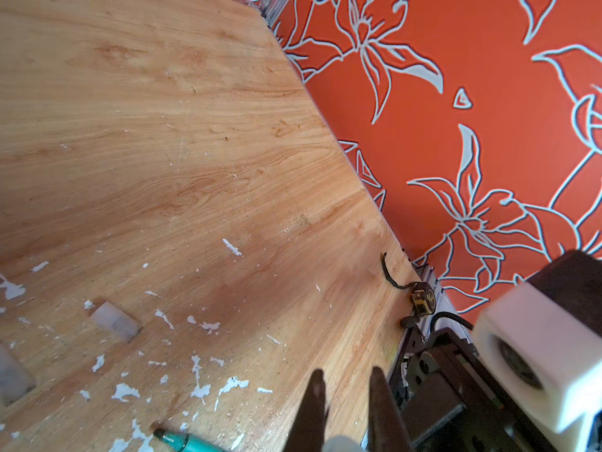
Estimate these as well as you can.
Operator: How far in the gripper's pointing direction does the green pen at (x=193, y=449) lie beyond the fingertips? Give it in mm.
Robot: 64
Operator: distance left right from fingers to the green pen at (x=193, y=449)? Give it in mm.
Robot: 123 to the left
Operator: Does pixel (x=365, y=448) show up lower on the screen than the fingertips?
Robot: yes
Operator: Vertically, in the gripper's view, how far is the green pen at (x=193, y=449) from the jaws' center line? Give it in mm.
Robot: 166 down
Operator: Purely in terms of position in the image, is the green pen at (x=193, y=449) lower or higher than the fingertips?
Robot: lower
